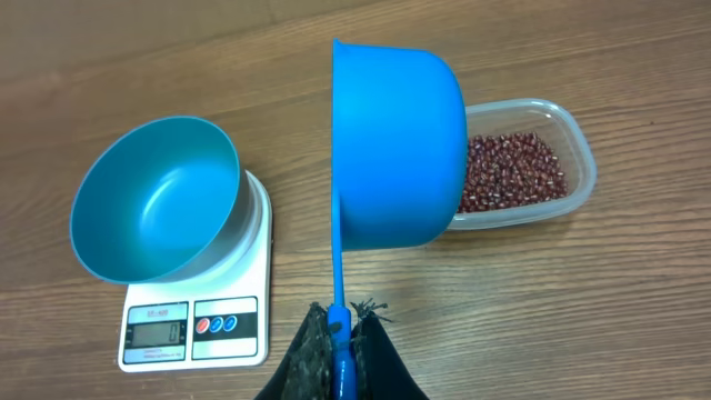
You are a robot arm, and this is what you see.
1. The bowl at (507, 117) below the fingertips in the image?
no
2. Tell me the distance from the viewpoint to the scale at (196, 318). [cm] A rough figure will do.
36 centimetres
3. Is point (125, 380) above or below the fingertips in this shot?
below
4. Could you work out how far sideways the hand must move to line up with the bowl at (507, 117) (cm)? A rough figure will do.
right 15 centimetres
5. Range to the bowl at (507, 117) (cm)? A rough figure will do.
35 centimetres
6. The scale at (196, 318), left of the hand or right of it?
left
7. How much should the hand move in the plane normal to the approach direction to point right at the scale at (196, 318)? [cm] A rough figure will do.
left 16 centimetres, down 19 centimetres
